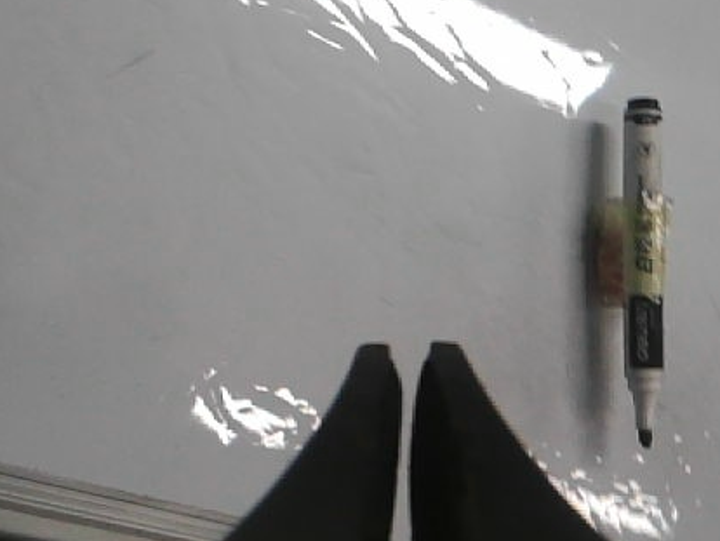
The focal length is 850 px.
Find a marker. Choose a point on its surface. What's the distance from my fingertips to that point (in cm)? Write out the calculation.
Where the fingertips would meet: at (410, 405), depth: about 11.6 cm
Marker: at (646, 209), depth: about 33.4 cm
Ahead = object depth - fingertip depth = 33.4 - 11.6 = 21.8 cm
Right of the fingertips: about 9.1 cm
Down from the fingertips: about -1.4 cm
Straight-line distance = sqrt(ahead^2 + right^2 + down^2) = sqrt(21.8^2 + 9.1^2 + (-1.4)^2) = 23.7 cm
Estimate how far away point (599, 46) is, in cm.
36.7
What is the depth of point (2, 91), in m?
0.262
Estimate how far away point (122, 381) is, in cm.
26.9
